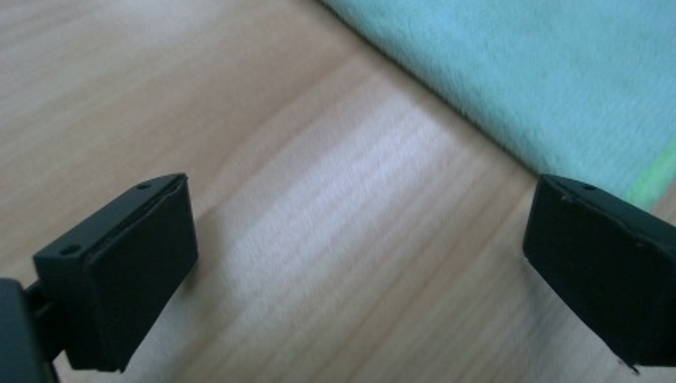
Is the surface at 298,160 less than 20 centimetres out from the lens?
yes
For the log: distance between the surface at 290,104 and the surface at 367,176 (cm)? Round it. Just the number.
4
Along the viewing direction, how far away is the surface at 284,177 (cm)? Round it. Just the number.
11
